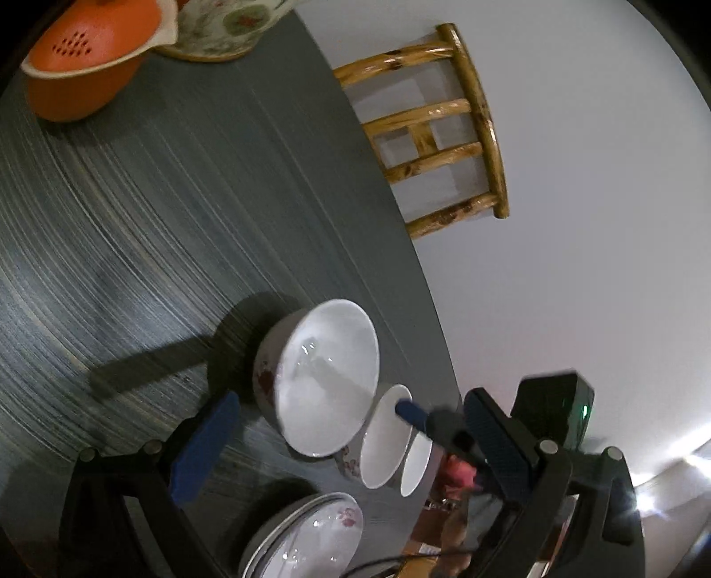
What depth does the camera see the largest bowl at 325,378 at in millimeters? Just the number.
229
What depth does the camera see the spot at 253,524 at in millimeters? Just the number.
189
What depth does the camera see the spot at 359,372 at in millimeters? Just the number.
238
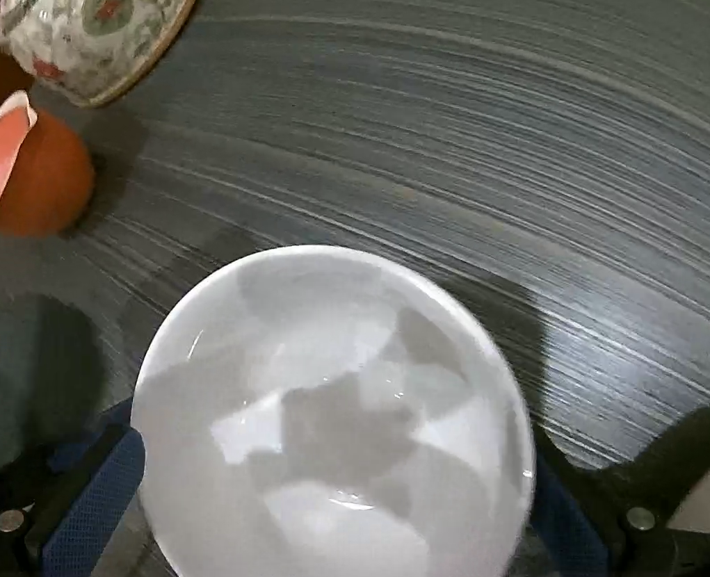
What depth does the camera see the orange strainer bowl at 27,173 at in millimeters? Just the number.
170
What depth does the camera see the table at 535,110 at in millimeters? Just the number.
149
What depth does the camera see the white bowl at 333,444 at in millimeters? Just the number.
139
